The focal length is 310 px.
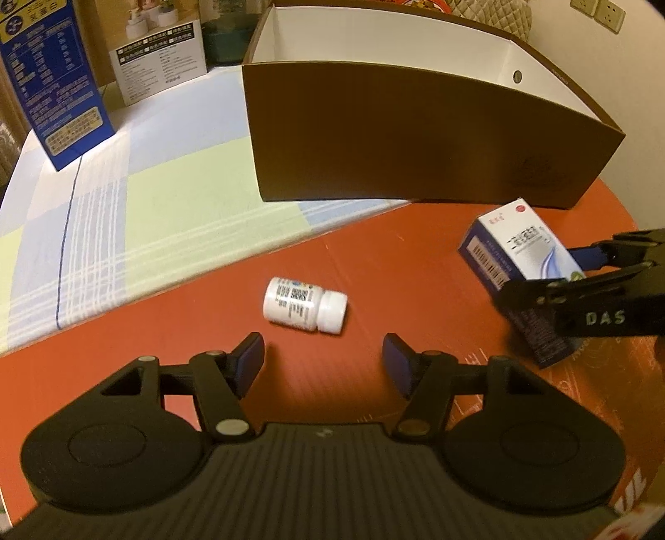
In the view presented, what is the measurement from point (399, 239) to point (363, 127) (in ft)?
0.30

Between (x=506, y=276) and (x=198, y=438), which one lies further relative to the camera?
(x=506, y=276)

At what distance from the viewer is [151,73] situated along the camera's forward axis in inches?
12.48

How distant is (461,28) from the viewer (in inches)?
11.75

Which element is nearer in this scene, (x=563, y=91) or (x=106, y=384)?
(x=106, y=384)

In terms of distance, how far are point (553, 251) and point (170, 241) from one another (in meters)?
0.29

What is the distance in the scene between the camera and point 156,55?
0.987 ft

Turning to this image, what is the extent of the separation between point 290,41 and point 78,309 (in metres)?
0.38

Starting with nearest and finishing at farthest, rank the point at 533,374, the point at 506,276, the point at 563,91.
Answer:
the point at 533,374, the point at 506,276, the point at 563,91

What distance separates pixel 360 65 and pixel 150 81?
1.136 ft

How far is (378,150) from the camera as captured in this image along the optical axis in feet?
0.68

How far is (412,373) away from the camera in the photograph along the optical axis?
0.10m

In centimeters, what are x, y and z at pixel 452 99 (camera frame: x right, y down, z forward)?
(8.2, -10.5, 16.6)

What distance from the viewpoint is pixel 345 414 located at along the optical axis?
167 mm

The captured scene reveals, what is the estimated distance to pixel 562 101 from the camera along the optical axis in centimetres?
24.8

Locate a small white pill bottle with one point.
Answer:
[305,304]

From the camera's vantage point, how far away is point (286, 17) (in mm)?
293

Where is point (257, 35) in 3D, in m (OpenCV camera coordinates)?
(-0.051, -0.174, 0.186)

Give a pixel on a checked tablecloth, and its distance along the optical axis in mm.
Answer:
(104, 199), 242 mm
